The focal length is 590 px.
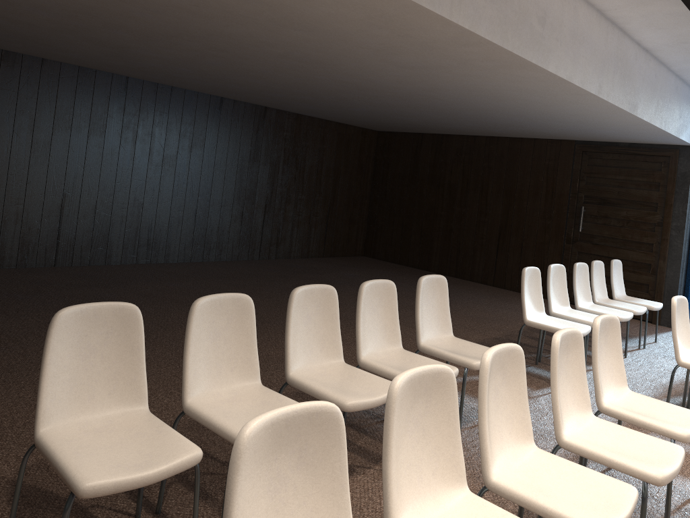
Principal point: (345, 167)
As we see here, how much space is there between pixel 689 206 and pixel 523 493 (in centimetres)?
718

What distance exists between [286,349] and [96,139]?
212 inches

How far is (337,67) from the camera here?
5.25 m

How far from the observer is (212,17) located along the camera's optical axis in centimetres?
396

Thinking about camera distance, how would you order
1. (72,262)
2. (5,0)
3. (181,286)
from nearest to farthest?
1. (5,0)
2. (181,286)
3. (72,262)

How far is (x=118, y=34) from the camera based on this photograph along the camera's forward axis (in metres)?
4.95

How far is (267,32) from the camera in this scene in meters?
4.20

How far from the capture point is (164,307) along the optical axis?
5.89 meters

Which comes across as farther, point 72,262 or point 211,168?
point 211,168

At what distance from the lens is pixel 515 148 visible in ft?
31.5

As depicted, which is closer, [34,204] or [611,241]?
[34,204]

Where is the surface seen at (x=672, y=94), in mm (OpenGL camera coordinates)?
(3832, 854, -6917)

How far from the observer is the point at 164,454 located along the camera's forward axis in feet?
6.79

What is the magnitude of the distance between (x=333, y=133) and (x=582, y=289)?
18.0 feet

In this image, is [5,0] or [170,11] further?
[5,0]

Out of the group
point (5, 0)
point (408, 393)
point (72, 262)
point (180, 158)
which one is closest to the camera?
point (408, 393)

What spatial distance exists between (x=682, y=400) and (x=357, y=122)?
6579mm

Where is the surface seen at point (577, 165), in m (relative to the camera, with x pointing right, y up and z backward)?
(3.50, 0.03, -8.91)

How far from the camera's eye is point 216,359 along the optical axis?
2713 millimetres

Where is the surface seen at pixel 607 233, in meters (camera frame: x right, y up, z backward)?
(3.81, -0.95, -8.57)

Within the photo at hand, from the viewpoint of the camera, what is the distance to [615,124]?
678cm

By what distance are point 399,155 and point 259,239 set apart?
10.6 feet

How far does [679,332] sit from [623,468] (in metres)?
2.50
